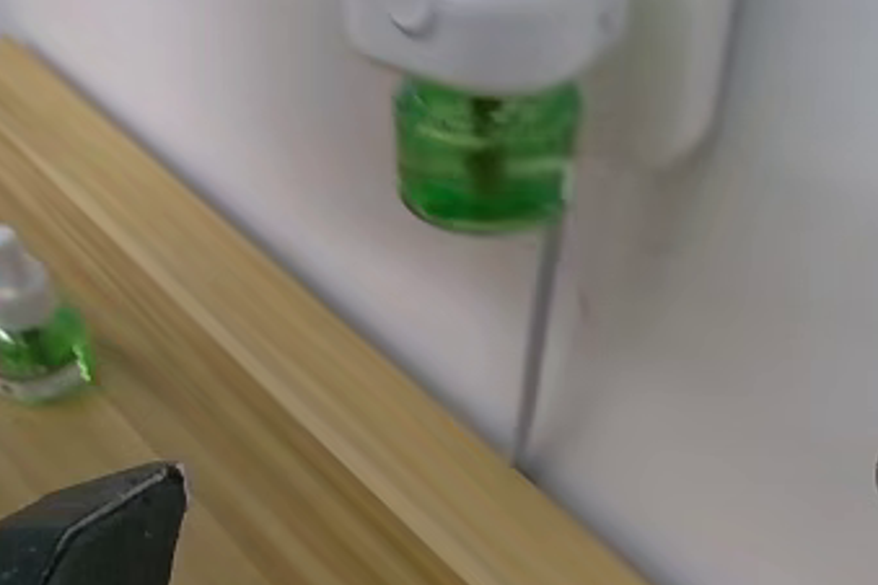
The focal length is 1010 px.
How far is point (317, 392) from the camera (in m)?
0.431
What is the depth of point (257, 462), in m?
0.404
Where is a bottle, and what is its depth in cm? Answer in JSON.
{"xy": [34, 345], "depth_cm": 40.9}
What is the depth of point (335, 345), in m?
0.452
